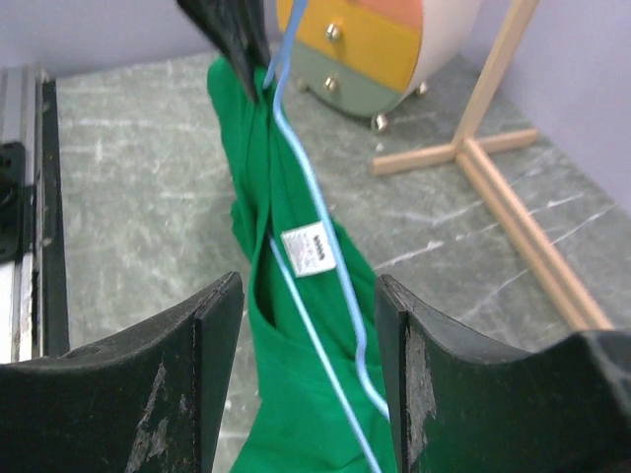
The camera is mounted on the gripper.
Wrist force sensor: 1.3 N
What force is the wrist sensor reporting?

The wrist sensor is reporting a force of 1.3 N.

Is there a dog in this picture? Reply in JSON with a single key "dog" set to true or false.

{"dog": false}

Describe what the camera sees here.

A green piece of fabric hangs from something blue and slender, with a dark gripper-like shape at the top and black fingers at the bottom edge. Behind it are a grey floor, a light wooden frame and a rounded piece of furniture with coloured drawers. A black and white object stands along the left edge.

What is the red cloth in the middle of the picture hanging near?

The cloth is green, not red, and it hangs with a slender blue object.

What's the distance from my viewpoint to the spot at (351, 400)?

268 millimeters.

Compare the depth of the point at (296, 394) and the spot at (357, 192). Which is farther?

The spot at (357, 192) is farther.

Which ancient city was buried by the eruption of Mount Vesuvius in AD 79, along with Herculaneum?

Pompeii was buried along with Herculaneum in that eruption.

Camera-to-spot at (22, 31) range?

603 millimeters or so.

